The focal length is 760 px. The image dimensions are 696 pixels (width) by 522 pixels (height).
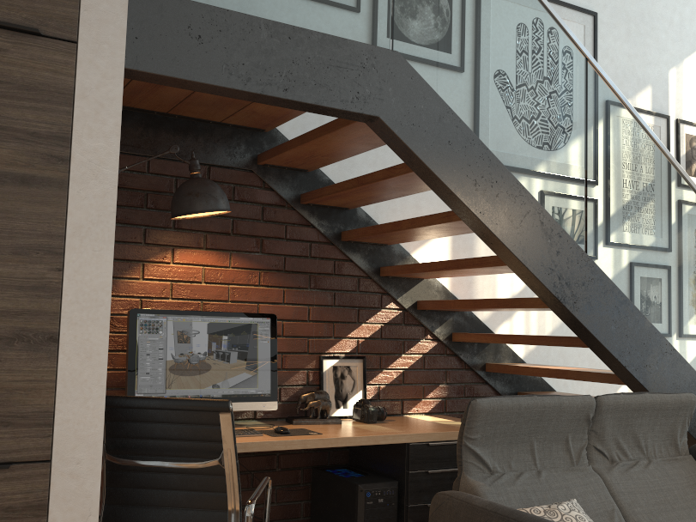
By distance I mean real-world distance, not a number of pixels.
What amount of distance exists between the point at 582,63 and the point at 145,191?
2.09m

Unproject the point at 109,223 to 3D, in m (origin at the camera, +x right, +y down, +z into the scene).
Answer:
(-0.67, -0.11, 2.14)

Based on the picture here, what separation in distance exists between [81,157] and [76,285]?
356 mm

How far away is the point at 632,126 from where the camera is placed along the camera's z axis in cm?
358

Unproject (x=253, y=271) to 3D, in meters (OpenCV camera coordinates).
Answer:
(-0.47, 0.05, 3.82)

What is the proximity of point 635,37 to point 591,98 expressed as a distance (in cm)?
231

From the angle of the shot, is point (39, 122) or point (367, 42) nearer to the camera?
point (39, 122)

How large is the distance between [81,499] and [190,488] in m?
0.46

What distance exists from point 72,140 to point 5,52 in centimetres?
28

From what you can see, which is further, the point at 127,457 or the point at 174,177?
the point at 174,177

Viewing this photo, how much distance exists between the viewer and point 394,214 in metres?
4.27

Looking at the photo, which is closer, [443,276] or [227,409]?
[227,409]

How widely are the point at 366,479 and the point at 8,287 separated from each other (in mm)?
2055

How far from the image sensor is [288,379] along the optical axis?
3884mm

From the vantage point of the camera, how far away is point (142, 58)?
2379 millimetres

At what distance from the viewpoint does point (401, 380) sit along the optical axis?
13.9ft

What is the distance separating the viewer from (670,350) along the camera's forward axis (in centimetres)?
355

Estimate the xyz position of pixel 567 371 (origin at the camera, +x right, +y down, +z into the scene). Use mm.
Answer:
(1141, 573, 3959)

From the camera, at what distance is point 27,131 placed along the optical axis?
2048 mm

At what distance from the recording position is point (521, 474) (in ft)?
9.42

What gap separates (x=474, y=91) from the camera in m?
3.11

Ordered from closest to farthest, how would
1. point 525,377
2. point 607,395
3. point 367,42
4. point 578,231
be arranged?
1. point 367,42
2. point 607,395
3. point 578,231
4. point 525,377

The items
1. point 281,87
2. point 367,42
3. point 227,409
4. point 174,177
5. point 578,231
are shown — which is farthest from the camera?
point 174,177
